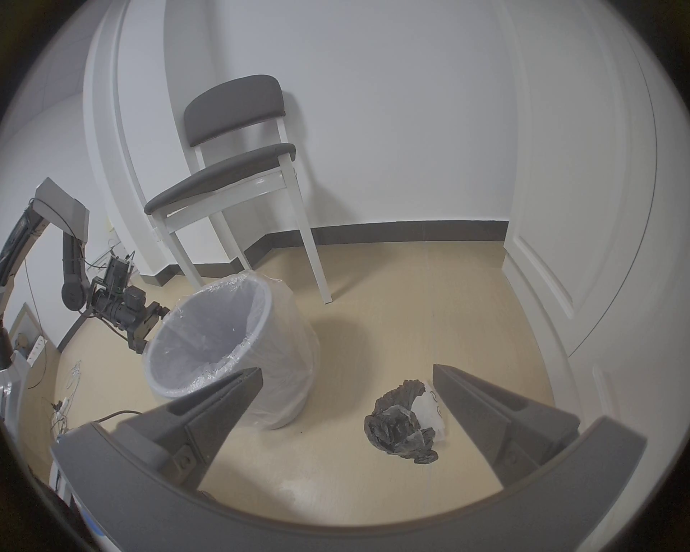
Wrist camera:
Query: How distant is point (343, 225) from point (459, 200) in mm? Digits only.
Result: 494
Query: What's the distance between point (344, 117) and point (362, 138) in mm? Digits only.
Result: 103
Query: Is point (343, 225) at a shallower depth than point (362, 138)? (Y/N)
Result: N
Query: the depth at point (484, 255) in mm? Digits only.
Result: 606
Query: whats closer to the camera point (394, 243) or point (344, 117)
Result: point (344, 117)
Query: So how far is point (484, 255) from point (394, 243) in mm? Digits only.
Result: 370
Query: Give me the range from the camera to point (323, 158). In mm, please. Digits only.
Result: 666
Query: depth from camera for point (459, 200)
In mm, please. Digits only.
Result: 623
